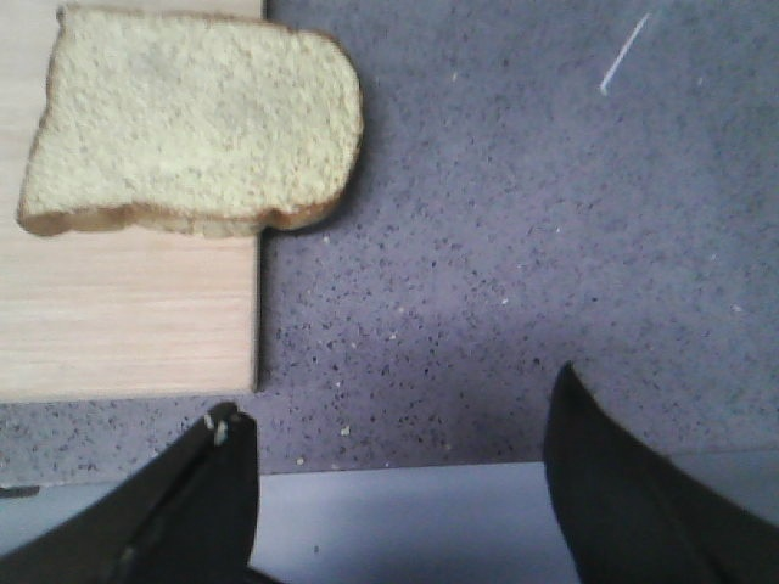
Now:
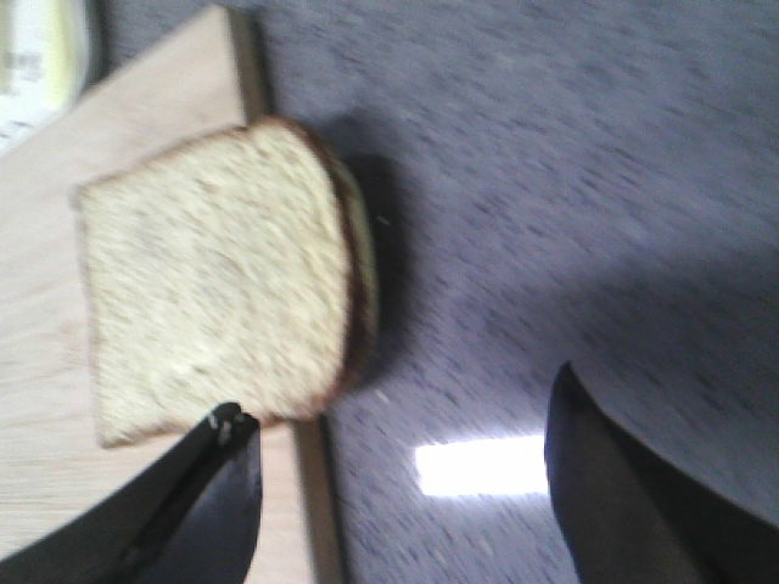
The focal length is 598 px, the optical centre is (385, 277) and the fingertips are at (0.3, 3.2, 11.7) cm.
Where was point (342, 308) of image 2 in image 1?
[352, 155]
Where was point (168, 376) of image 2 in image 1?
[152, 168]
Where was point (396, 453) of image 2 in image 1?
[328, 278]
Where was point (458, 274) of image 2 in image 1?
[403, 176]
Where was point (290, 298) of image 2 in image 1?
[308, 139]
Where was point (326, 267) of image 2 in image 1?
[343, 128]
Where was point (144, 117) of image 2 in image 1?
out of view
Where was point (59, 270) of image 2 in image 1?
out of view
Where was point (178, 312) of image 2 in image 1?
[180, 123]
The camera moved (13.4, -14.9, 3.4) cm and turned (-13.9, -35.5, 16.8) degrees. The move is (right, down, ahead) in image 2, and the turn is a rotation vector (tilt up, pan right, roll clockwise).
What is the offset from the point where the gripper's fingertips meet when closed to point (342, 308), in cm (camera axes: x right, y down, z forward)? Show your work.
Same point in image 1: (352, 155)
Lens distortion: small
Without the rotation = (352, 155) rotated by (13.9, 35.5, -16.8) degrees = (702, -90)
Disparity in y = -90 - 308 = -398 px
Pixels from centre = -90 - 277 = -367 px
Depth = (focal length * move down - pixels from centre * move ahead) / disparity = (598 * (-14.9) - (-367) * 3.4) / (-398) = (-8910.2 - (-1247.8)) / (-398) = -7662.4 / (-398) = 19.3 cm
Right of the camera = (x - centre x) * depth / focal length = (342 - 385) * 19.3 / 598 = -1.4 cm
Down from the camera = (y - centre y) * depth / focal length = (308 - 277) * 19.3 / 598 = 1.0 cm
From the fingertips = (right, down, depth) - fingertips = (-1.4, 1.0, 19.3) - (0.3, 3.2, 11.7) = (-1.7, -2.2, 7.6) cm
Between the fingers? no
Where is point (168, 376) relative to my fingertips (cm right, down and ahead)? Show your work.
Same point in image 1: (152, 168)
Lens distortion: small
Without the rotation = (152, 168) rotated by (13.9, 35.5, -16.8) degrees = (486, 36)
Disparity in y = 36 - 376 = -340 px
Pixels from centre = 36 - 277 = -241 px
Depth = (focal length * move down - pixels from centre * move ahead) / disparity = (598 * (-14.9) - (-241) * 3.4) / (-340) = (-8910.2 - (-819.4)) / (-340) = -8090.8 / (-340) = 23.8 cm
Right of the camera = (x - centre x) * depth / focal length = (168 - 385) * 23.8 / 598 = -8.6 cm
Down from the camera = (y - centre y) * depth / focal length = (376 - 277) * 23.8 / 598 = 3.9 cm
From the fingertips = (right, down, depth) - fingertips = (-8.6, 3.9, 23.8) - (0.3, 3.2, 11.7) = (-8.9, 0.7, 12.1) cm
Between the fingers? no
